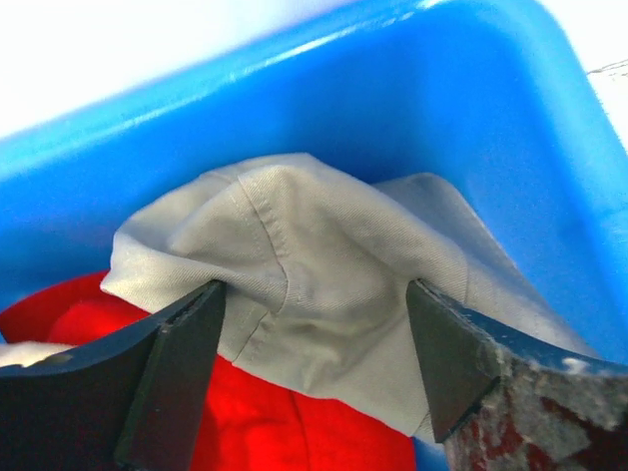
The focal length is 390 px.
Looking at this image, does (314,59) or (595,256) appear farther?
(314,59)

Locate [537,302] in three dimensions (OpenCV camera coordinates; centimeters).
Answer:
(8.1, 2.5, 14.0)

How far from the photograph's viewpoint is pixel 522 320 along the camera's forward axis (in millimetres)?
135

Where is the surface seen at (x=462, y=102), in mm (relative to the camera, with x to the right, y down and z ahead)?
(59, -53, 154)

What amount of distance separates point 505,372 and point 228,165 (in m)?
0.15

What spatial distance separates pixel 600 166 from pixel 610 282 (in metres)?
0.03

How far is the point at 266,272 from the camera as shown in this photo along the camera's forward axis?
14.5cm

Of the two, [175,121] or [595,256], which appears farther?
[175,121]

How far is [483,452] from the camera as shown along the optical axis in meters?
0.08

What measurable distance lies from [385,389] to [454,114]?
0.11 metres

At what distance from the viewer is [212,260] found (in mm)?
147

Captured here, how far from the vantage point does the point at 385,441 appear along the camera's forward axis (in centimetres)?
16.9

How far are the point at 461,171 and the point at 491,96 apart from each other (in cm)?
4.8

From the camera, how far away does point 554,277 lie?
13.5 centimetres

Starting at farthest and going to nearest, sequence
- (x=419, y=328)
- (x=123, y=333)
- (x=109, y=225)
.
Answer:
(x=109, y=225), (x=419, y=328), (x=123, y=333)

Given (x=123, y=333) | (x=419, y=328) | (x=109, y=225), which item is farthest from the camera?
(x=109, y=225)

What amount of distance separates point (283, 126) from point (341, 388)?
0.366 feet

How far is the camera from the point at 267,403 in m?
0.17

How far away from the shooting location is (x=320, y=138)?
0.602 ft

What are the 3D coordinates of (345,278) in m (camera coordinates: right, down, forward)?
(0.012, 0.016, 0.148)

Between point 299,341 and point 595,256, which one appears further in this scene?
point 299,341

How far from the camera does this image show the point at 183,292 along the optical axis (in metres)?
0.14

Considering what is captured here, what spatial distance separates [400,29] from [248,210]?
0.277 feet
